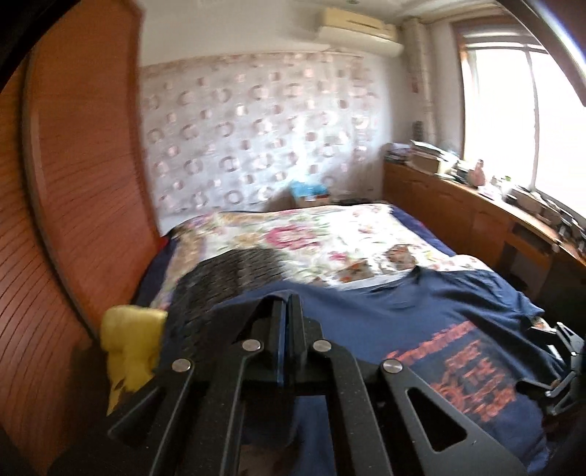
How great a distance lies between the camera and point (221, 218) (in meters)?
1.300

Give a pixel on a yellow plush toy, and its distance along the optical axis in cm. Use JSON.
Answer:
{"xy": [128, 341], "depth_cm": 31.9}

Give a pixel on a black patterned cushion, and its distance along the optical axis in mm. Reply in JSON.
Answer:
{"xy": [227, 278], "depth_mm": 312}

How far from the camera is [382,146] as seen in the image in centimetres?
196.6

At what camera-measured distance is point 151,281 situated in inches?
30.86

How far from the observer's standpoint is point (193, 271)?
335mm

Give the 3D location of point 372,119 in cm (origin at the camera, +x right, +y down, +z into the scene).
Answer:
(81.6, -123.5, 181.8)

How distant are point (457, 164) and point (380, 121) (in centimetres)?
86.1

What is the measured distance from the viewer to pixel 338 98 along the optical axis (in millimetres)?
1679

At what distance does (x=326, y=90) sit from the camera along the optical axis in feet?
5.339

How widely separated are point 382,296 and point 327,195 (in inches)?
64.94

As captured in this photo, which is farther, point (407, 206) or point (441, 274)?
point (407, 206)

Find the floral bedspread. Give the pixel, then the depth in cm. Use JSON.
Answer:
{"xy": [311, 238], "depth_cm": 111.6}

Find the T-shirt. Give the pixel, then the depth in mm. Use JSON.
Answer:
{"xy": [403, 319], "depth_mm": 314}

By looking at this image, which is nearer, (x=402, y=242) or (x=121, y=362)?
(x=121, y=362)

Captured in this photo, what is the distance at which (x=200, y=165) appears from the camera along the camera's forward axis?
1750mm

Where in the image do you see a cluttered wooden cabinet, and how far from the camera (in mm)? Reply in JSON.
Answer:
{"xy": [458, 205], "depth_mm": 1272}

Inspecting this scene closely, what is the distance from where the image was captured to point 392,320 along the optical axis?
0.312m

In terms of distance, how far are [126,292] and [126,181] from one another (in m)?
0.453

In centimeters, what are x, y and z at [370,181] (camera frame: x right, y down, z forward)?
(84.2, -67.0, 211.3)

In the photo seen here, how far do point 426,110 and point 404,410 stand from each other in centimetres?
240.2

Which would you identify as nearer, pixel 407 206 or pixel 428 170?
pixel 428 170
